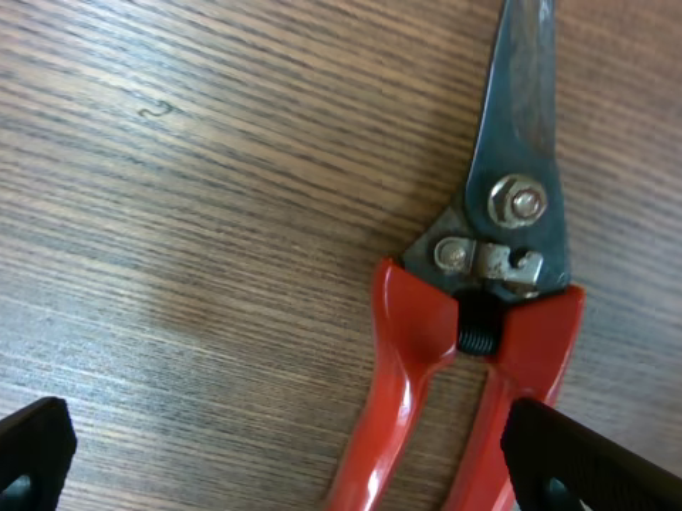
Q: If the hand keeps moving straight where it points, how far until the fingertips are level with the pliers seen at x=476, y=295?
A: About 26 mm
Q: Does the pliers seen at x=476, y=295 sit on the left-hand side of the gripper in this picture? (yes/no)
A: No
